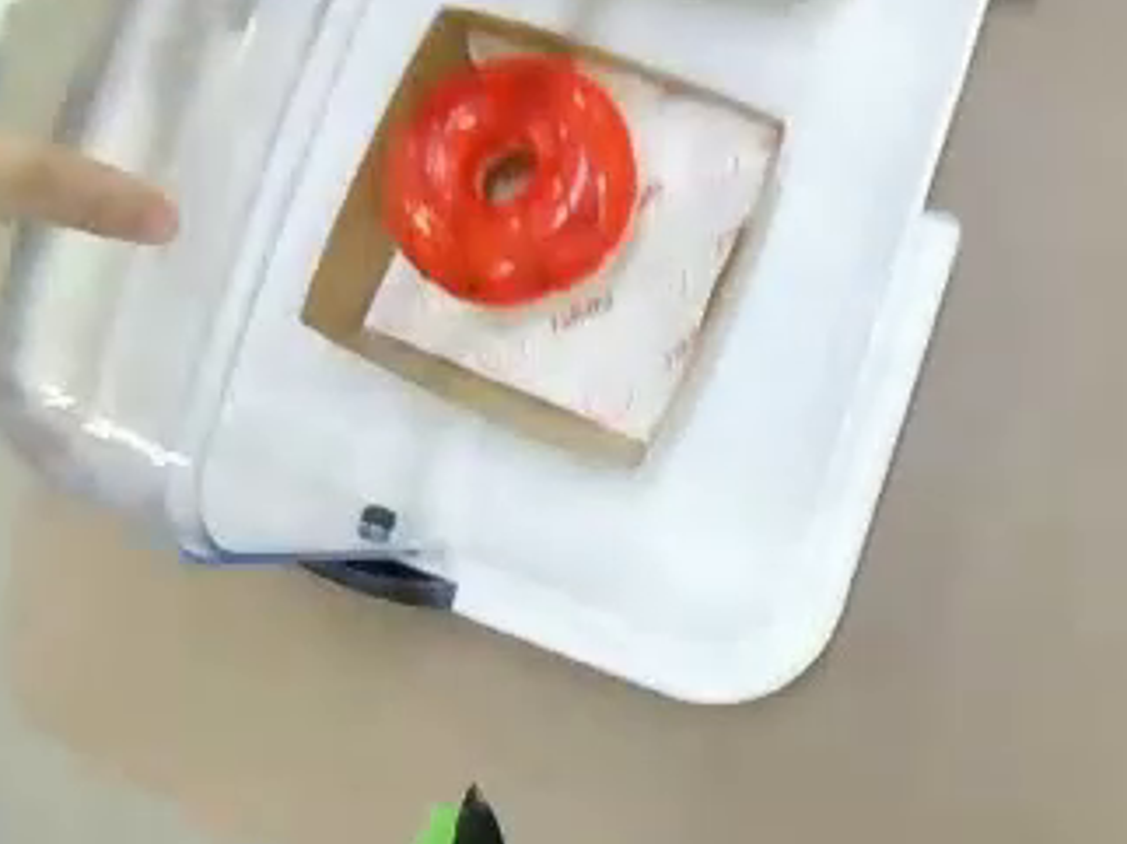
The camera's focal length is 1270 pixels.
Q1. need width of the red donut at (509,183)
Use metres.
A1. My estimate is 0.091 m.

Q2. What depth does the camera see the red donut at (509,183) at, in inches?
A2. Close to 17.3 in.

